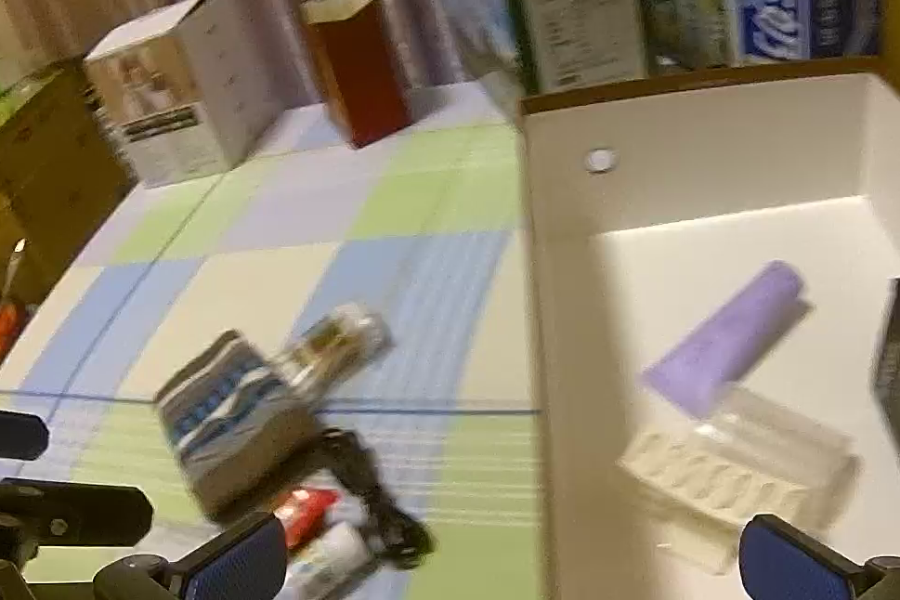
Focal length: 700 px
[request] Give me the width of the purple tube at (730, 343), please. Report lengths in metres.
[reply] 0.038 m, roughly.
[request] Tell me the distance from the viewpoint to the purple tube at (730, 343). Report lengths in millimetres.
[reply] Approximately 378 mm.
